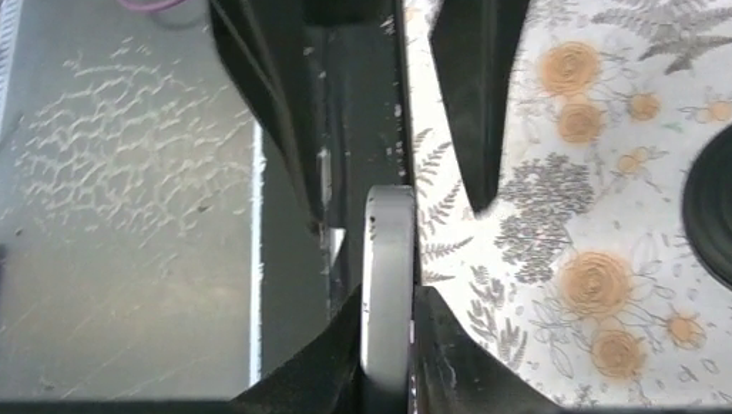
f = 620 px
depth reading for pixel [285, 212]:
473 millimetres.
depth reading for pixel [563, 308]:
362 millimetres.
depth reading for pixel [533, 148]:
401 millimetres.
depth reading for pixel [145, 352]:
495 millimetres.
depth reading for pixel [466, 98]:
196 millimetres.
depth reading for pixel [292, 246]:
460 millimetres.
